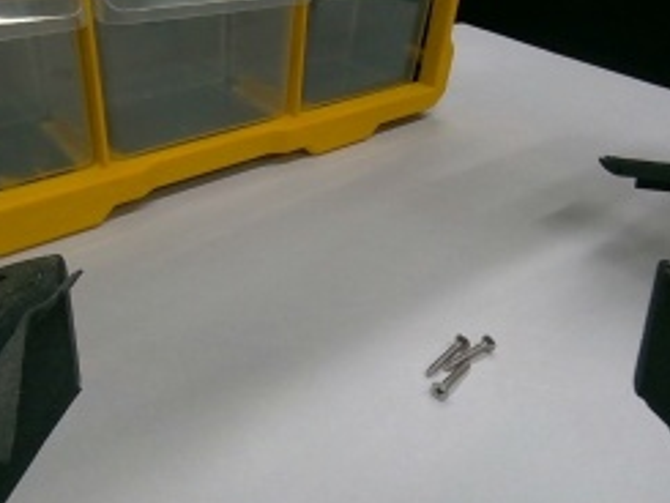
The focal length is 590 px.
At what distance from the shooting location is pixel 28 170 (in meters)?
0.258

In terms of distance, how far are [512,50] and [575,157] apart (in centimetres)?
25.5

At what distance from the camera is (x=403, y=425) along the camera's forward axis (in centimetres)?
20.7

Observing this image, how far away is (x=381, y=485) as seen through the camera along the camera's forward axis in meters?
0.186

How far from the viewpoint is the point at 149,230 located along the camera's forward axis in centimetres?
28.4

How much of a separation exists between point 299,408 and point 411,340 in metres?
0.060

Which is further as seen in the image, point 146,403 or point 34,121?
point 34,121

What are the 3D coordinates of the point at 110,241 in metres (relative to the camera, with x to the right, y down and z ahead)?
(-0.106, -0.004, 0.273)

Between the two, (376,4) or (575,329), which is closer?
(575,329)

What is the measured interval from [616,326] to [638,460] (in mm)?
75

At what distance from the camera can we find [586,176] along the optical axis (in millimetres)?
394

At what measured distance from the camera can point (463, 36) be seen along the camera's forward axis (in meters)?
0.646

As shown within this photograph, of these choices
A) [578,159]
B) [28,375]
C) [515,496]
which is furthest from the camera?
[578,159]

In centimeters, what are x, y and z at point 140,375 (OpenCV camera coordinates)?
(-7.0, 4.5, 20.8)

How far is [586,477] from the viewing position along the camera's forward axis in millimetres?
199

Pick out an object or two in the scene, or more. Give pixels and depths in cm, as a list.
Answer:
- screws [458,362]: 23.4 cm

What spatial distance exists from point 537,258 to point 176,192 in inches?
7.55

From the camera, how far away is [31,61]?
0.769ft
